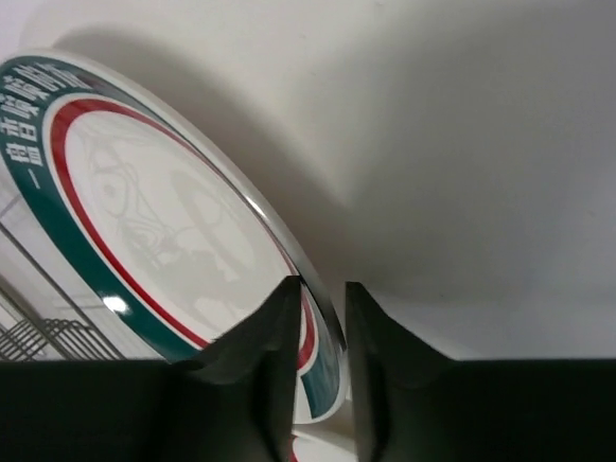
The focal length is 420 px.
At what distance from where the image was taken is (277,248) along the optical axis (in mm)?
161

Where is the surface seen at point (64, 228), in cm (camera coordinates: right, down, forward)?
(-13.4, -0.1, 23.5)

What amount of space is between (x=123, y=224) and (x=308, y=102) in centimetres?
13.8

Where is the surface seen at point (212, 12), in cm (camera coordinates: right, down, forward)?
(-2.7, -6.1, 11.7)

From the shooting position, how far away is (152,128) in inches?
6.18

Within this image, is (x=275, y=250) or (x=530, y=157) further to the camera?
(x=275, y=250)

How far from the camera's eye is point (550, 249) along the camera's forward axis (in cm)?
10.1

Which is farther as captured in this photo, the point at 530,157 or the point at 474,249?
the point at 474,249

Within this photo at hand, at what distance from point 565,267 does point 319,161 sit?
0.240 feet

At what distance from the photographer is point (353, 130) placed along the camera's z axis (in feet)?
0.373

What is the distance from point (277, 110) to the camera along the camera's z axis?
125 millimetres

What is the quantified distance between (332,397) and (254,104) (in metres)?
0.119

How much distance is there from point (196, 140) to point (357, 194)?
2.04 inches

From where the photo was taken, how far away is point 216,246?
0.609ft

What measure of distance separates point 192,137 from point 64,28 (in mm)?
80

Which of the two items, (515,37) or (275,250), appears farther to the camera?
(275,250)

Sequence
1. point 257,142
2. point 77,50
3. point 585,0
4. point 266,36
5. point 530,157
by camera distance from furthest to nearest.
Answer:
point 77,50, point 257,142, point 266,36, point 530,157, point 585,0

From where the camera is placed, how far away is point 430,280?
13.0cm

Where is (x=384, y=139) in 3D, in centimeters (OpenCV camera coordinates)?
(2.0, -2.4, 11.0)

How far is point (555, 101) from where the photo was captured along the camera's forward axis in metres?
0.082

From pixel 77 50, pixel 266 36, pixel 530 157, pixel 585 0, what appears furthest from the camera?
pixel 77 50

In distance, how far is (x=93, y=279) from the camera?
0.252 m

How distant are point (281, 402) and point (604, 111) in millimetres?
85
